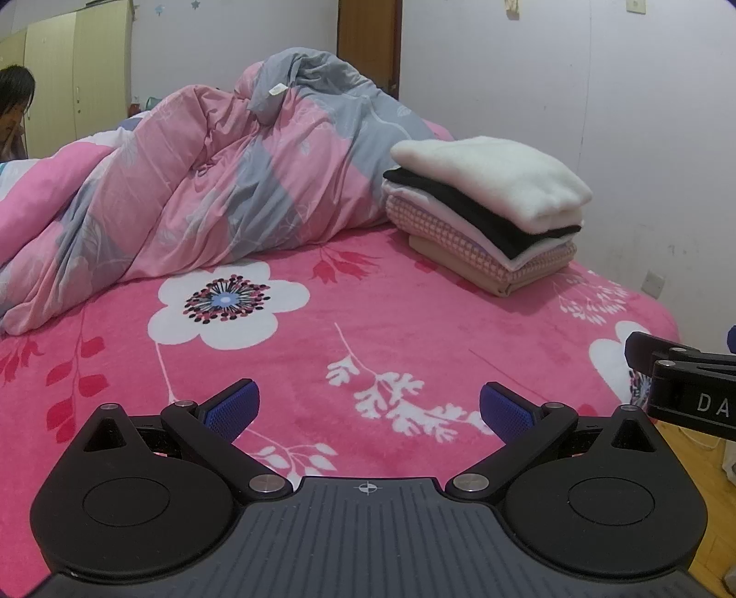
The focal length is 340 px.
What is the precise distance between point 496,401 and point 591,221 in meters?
1.363

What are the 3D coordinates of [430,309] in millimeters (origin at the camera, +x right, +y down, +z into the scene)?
(82, 10, 465)

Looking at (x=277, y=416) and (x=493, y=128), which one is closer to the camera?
(x=277, y=416)

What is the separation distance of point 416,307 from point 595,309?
0.301 meters

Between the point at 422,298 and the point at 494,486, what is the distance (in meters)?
0.441

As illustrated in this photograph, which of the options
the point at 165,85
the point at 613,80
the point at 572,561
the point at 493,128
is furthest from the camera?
the point at 165,85

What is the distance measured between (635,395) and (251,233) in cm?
63.3

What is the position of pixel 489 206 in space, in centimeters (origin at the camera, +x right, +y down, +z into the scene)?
(15.9, -12.8, 42.9)

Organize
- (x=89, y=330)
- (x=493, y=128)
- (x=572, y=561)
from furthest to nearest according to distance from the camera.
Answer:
(x=493, y=128)
(x=89, y=330)
(x=572, y=561)

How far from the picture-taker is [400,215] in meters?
0.621

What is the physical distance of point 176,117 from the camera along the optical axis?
508 millimetres

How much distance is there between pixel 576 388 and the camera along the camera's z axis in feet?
1.075

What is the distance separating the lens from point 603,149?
0.996 metres

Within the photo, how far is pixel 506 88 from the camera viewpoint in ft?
4.158

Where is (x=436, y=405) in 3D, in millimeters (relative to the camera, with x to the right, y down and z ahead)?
(64, 99, 316)

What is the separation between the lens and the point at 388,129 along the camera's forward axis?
69.8 centimetres

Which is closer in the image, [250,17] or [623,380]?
[623,380]

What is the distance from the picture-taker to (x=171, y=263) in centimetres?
51.2

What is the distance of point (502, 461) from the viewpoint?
0.214 ft

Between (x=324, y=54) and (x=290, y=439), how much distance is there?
81.5cm

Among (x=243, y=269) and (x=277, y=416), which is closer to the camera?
(x=277, y=416)

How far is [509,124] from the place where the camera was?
133.1 cm

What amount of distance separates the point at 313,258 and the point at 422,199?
0.213 metres
